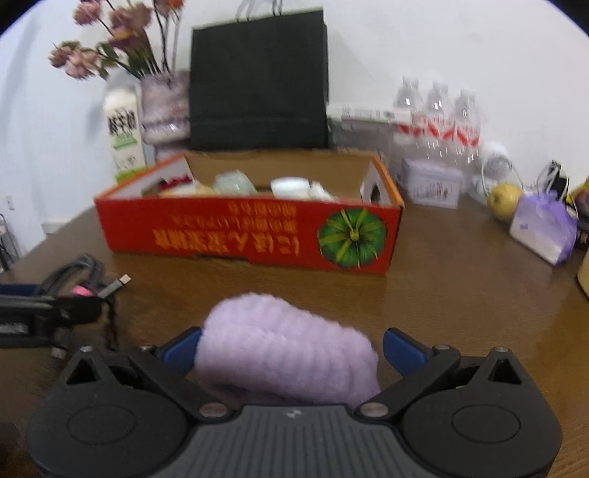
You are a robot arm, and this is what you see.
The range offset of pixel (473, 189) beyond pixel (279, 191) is 19.1 cm.
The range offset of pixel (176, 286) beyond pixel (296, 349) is 11.6 cm.
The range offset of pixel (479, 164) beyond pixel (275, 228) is 19.8 cm.
